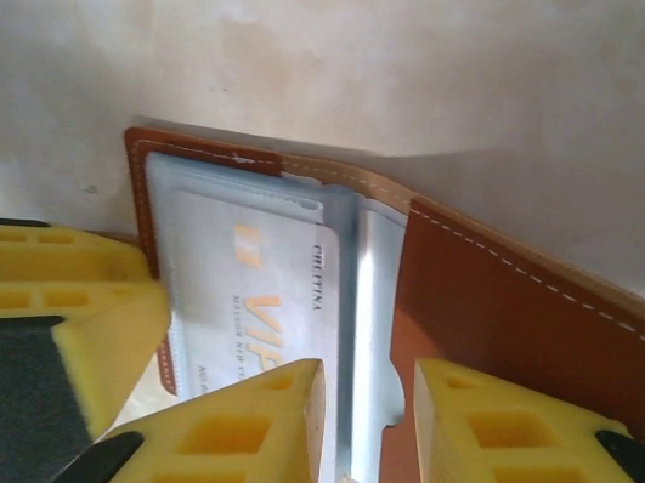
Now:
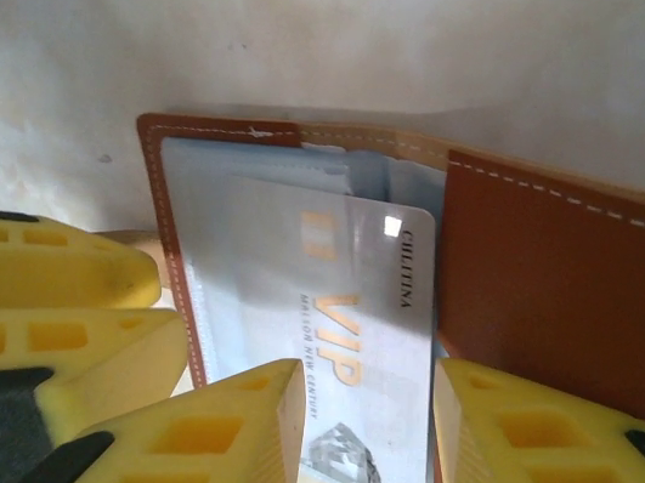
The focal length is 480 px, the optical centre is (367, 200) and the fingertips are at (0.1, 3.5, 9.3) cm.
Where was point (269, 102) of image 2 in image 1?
[246, 132]
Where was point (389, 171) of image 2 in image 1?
[358, 207]
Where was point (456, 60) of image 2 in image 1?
[412, 108]
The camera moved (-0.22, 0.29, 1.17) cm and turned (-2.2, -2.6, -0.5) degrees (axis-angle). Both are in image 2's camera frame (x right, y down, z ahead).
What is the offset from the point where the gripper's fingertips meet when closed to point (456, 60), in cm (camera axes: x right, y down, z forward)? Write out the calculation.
Match in image 1: (412, 108)
Lens distortion: small
Corrected for the turn = (412, 108) rotated by (2.2, 2.6, 0.5) degrees = (435, 89)
Parallax in y = 89 − 60 = 29 px
Pixels from centre = 89 − 200 = -111 px
Depth = (focal length × move down − pixels from centre × move ahead) ÷ parallax = (480 × 0.29 − (-111) × 1.17) ÷ 29 = (139.2 − (-129.87)) ÷ 29 = 269.07 ÷ 29 = 9.3 cm
Right of the camera = (x − centre x) × depth ÷ focal length = (456 − 367) × 9.3 ÷ 480 = 1.7 cm
Down from the camera = (y − centre y) × depth ÷ focal length = (60 − 200) × 9.3 ÷ 480 = -2.7 cm
Offset = (right, down, depth) − fingertips = (1.7, -2.7, 9.3) − (0.1, 3.5, 9.3) = (1.6, -6.2, 0.0) cm
Would closing now pinch that exact spot? no
